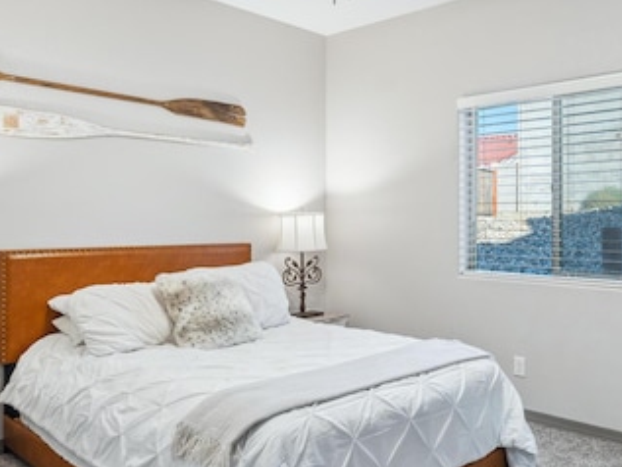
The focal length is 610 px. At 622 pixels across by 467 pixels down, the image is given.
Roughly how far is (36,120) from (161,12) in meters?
1.13

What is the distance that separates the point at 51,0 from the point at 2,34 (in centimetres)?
35

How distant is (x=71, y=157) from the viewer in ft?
12.1

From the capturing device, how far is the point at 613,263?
3.51 m

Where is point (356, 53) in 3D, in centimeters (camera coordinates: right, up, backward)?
(37, 144, -484)

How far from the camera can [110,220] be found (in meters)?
3.85

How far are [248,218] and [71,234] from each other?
4.31ft

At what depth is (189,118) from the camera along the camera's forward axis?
13.9ft

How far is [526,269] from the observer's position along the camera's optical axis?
12.9 ft

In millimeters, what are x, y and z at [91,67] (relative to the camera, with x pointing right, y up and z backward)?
(-1324, 1006, -3750)

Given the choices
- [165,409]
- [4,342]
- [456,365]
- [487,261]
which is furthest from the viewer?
[487,261]

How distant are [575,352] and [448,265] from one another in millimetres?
1028

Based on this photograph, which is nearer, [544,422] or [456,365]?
[456,365]

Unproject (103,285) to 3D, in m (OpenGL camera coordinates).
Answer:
(-1.19, -0.30, -3.57)

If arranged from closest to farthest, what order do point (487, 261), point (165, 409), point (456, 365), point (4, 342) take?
point (165, 409) < point (456, 365) < point (4, 342) < point (487, 261)

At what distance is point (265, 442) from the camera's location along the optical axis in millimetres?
1934

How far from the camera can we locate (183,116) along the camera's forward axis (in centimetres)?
419

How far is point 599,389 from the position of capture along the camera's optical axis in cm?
348

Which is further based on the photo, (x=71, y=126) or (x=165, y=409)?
(x=71, y=126)

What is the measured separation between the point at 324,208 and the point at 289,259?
1.81 feet

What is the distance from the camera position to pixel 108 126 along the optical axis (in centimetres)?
383

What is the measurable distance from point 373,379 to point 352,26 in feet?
10.7

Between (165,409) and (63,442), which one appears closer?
(165,409)
